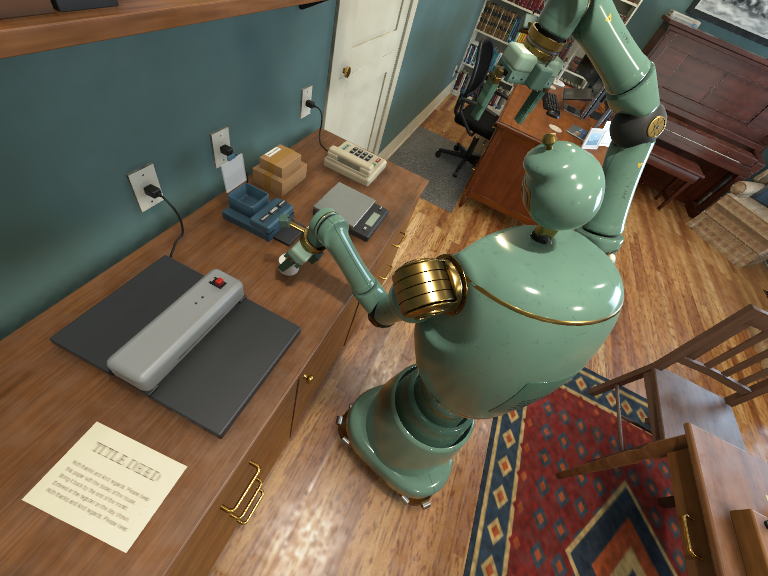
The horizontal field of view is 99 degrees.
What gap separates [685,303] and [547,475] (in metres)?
2.333

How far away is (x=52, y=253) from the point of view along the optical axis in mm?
737

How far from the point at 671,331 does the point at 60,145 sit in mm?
3529

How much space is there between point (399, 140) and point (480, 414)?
2936mm

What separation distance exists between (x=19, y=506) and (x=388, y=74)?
241.6 cm

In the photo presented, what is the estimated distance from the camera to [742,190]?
11.246 feet

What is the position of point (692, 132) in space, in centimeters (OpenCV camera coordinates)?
(327.1, -164.9, 350.9)

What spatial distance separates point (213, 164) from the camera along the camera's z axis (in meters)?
1.065

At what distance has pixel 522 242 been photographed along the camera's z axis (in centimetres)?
64.1

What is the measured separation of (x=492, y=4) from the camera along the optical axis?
3750 millimetres

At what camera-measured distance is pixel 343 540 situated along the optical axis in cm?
127.7

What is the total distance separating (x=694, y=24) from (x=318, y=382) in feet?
16.201

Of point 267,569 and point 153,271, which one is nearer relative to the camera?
point 153,271

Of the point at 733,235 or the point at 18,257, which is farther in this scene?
the point at 733,235

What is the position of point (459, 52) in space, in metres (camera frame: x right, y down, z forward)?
(0.890, -2.777, 3.903)

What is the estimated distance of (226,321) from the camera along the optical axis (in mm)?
812

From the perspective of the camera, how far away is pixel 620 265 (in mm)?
2976

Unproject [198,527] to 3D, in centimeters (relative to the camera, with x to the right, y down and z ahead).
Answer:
(-33.5, 43.3, 59.8)

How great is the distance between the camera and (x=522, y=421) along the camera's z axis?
5.837ft

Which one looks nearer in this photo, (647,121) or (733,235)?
(647,121)

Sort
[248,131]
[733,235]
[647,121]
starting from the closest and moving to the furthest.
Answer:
1. [647,121]
2. [248,131]
3. [733,235]

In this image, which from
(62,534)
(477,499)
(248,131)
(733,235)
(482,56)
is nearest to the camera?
(62,534)

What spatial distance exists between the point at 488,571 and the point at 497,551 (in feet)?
0.275
